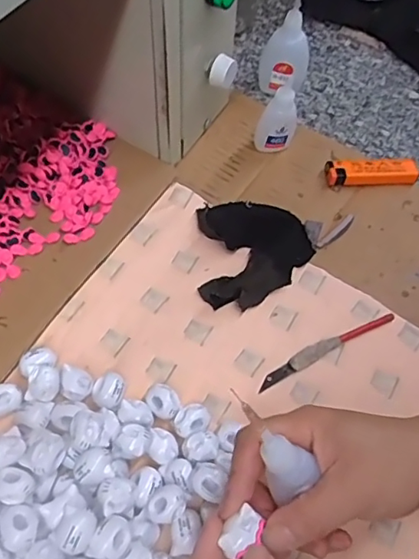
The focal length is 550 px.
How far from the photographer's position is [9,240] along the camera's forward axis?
16.39 inches

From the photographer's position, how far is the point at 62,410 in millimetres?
356

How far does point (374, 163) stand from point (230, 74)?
14.7 cm

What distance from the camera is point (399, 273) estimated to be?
0.442 meters

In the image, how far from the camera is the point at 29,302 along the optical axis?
1.305 ft

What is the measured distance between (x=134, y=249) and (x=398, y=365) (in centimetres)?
22.1

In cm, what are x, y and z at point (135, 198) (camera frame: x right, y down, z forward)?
(-6.2, -6.7, 45.3)

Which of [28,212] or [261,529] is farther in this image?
[28,212]

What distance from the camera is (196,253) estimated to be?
44.3 centimetres

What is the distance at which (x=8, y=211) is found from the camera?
16.94 inches

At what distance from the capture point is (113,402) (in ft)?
1.189

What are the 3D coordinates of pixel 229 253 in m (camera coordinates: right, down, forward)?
(0.016, -0.021, 0.444)

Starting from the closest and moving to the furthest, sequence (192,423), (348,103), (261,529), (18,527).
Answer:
(261,529) → (18,527) → (192,423) → (348,103)

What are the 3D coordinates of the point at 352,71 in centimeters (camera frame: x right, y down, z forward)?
(14.4, -21.0, 56.5)

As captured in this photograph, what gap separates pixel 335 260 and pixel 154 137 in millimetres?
179

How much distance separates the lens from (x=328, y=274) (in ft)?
1.441

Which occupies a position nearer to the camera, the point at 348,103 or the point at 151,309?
the point at 151,309

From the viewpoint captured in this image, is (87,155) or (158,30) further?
(87,155)

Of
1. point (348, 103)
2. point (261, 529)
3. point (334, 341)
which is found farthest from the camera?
point (348, 103)

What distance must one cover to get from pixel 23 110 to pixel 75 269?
0.154m

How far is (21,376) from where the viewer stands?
376 millimetres

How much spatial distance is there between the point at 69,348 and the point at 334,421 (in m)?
0.201

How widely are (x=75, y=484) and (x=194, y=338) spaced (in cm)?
13.4
